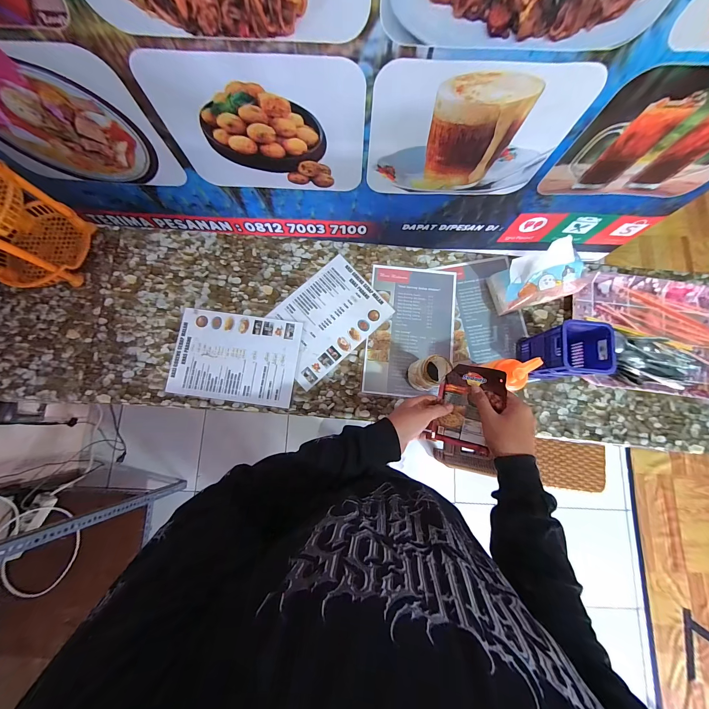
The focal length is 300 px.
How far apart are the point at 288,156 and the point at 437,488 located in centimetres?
146.2

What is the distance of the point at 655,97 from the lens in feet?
2.486

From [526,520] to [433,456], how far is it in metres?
1.097

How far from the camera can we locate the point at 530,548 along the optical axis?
1.197 ft

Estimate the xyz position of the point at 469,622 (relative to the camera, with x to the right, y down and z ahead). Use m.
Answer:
(0.085, 0.198, 0.221)

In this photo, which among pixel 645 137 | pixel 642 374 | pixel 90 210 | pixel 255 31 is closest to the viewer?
pixel 255 31

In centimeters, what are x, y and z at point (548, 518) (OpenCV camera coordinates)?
(24.7, 20.9, 38.2)

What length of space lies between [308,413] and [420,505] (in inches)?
14.91

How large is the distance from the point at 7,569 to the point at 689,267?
10.723 ft

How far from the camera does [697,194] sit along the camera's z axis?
3.504 feet

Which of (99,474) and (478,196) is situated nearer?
(478,196)

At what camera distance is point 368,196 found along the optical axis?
1113 millimetres

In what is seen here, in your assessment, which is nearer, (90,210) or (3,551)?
(3,551)

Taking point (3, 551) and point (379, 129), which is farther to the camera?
point (379, 129)

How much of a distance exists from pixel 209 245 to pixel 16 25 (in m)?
0.551

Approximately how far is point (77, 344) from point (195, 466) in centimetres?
90.9

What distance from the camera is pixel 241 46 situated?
65.7 centimetres

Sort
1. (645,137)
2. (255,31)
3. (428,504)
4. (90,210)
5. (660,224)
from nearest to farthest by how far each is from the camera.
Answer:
(428,504), (255,31), (645,137), (90,210), (660,224)

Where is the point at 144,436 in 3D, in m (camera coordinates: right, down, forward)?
(-0.993, 0.389, 1.414)

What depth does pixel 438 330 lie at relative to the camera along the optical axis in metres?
0.749

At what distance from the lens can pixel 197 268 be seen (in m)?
0.767

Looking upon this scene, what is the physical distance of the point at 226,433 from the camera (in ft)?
4.922

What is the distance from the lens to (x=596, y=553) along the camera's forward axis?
147.7 cm
